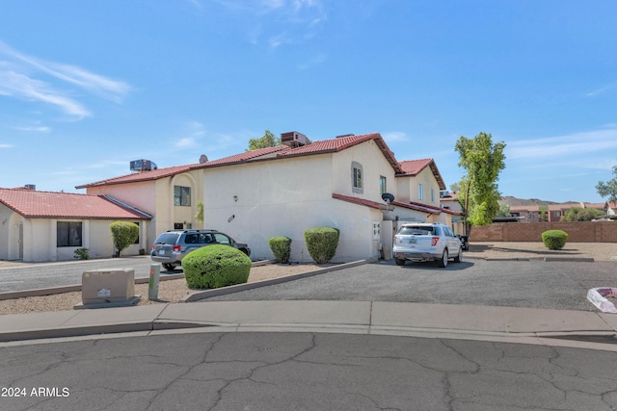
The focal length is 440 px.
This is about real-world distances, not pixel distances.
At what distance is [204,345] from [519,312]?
602cm

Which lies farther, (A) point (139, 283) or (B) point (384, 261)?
(B) point (384, 261)

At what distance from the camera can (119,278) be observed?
995 centimetres

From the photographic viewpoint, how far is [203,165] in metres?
24.6

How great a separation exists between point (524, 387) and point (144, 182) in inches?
1221

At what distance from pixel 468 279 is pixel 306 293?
526cm

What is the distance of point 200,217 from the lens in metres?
33.3

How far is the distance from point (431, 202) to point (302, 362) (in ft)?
105

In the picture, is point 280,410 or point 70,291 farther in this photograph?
point 70,291

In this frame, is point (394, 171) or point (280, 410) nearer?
point (280, 410)

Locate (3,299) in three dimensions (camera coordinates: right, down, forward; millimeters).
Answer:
(-7382, 2286, 10609)

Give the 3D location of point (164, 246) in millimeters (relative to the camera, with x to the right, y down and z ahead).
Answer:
(-5674, 1632, 17266)

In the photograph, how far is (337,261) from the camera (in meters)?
20.0

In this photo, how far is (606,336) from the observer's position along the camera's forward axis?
23.0ft

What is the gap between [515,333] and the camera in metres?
7.35

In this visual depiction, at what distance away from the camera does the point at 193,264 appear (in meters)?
11.4

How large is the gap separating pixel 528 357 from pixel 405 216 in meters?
20.9

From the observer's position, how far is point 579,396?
468 cm

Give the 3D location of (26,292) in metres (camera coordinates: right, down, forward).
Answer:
(-7.08, 2.18, 11.02)

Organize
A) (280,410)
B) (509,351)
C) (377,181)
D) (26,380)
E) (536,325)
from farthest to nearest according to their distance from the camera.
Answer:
(377,181) → (536,325) → (509,351) → (26,380) → (280,410)

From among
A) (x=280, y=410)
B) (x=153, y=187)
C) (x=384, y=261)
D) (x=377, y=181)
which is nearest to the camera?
(x=280, y=410)

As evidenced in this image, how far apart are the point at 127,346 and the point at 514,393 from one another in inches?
214

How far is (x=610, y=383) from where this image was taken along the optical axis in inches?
199
